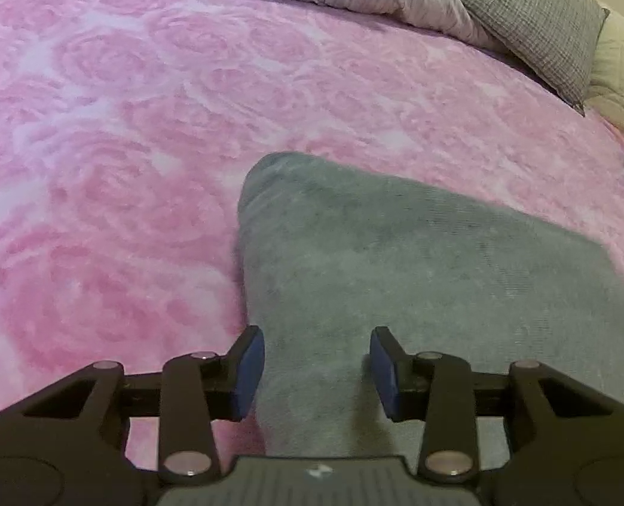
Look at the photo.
Prompt: Of the point at 137,212 and the point at 45,413, which is a longer way from the camera?
[A] the point at 45,413 [B] the point at 137,212
Response: [B]

Prompt: Between the point at 455,266 and the point at 503,56, what's closest to the camera?
[A] the point at 503,56 [B] the point at 455,266
Response: [B]

Prompt: Figure out whether the point at 322,18 or the point at 33,249 is nearer the camera.
[A] the point at 322,18 [B] the point at 33,249
Response: [B]

Prompt: Quick one: depth of the point at 54,45?
[A] 16.3 centimeters [B] 74.0 centimeters [C] 34.7 centimeters [D] 7.6 centimeters
Response: [C]

Prompt: Kindly provide the distance between the point at 33,249 and the point at 137,212.
[A] 2.3 centimeters [B] 4.0 centimeters [C] 11.8 centimeters [D] 6.9 centimeters
Response: [D]

